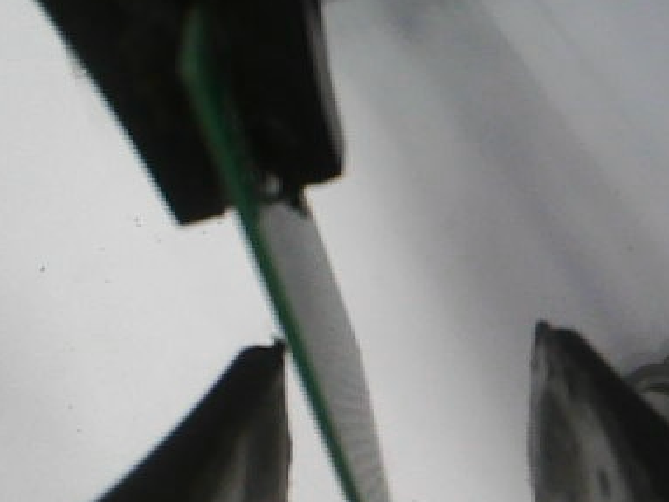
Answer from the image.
The distance from the camera to pixel (177, 357) comes out to thirty-three centimetres.
The distance from the camera to pixel (582, 469) comes out to nine centimetres.
The distance from the camera to pixel (0, 259) comes out to thirty-five centimetres.
The distance from the camera to pixel (128, 319) comes out to thirty-four centimetres.
The distance from the camera to pixel (495, 158) comes out to thirty-seven centimetres.
The distance from the camera to pixel (434, 39) comes out to forty centimetres.
The straight-line distance between pixel (495, 158) and pixel (177, 357) is sixteen centimetres.
Looking through the camera, pixel (421, 0) is about forty-one centimetres away.
